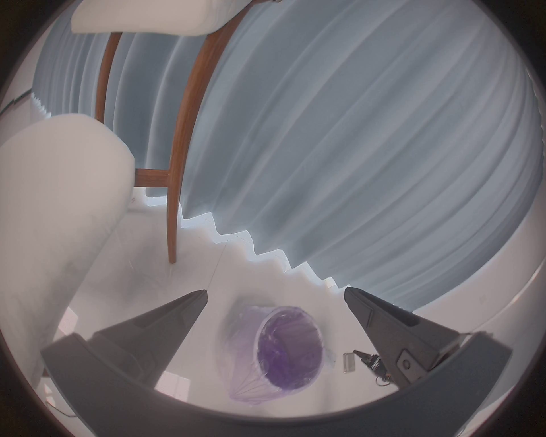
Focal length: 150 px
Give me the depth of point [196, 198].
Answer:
54 centimetres
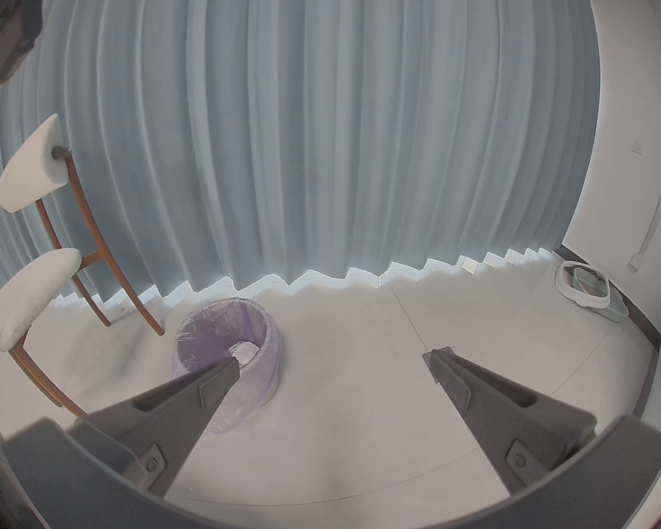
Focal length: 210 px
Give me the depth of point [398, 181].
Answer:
71 centimetres
